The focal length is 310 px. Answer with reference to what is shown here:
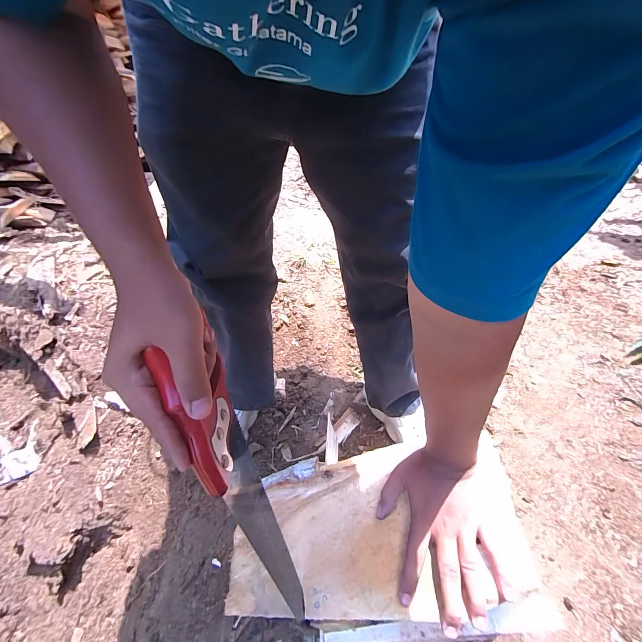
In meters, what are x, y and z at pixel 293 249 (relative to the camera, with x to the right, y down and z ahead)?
(-0.090, -0.235, 1.025)

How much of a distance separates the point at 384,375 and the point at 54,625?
96.0 centimetres

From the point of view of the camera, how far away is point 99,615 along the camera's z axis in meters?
0.704

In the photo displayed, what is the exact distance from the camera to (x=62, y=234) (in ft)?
3.881

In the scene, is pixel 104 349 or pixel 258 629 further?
pixel 104 349

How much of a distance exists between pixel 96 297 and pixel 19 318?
0.737ft

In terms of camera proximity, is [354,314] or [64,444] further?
[64,444]

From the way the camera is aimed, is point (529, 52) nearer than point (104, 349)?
Yes

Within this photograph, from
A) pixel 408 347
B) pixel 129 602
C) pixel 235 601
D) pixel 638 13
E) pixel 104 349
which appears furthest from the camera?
pixel 104 349

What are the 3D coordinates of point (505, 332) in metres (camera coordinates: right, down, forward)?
(0.138, 0.008, 0.231)

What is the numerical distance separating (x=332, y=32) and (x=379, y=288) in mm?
391

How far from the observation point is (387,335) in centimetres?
62.0

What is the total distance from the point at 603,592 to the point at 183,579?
792 millimetres

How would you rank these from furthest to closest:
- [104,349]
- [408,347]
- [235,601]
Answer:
[104,349] → [408,347] → [235,601]

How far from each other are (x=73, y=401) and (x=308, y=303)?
65.3 centimetres

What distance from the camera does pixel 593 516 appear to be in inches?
23.81

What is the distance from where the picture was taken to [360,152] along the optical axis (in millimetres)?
437

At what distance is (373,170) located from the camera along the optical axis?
1.449ft

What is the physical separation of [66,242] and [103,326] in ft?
1.540

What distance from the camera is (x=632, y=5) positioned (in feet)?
0.320

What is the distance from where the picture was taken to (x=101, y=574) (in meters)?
0.732

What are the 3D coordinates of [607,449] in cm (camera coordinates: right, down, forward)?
(60.9, 27.2, 65.9)

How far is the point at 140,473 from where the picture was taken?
2.399 feet
